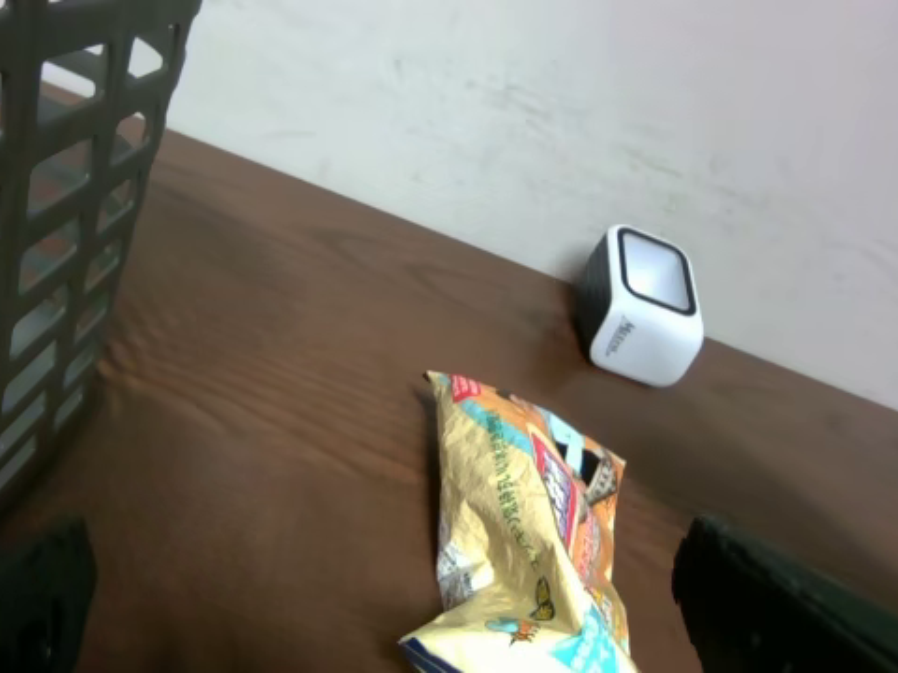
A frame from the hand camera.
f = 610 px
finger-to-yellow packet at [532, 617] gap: 150 mm
